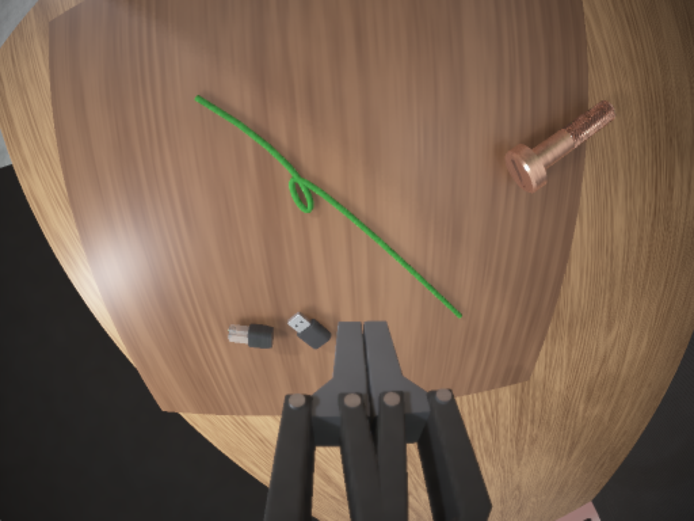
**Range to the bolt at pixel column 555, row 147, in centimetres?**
15.9 centimetres.

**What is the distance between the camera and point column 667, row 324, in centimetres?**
28.5 centimetres.

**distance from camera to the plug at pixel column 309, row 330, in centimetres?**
21.9 centimetres.

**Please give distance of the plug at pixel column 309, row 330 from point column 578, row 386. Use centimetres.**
34.6 centimetres.

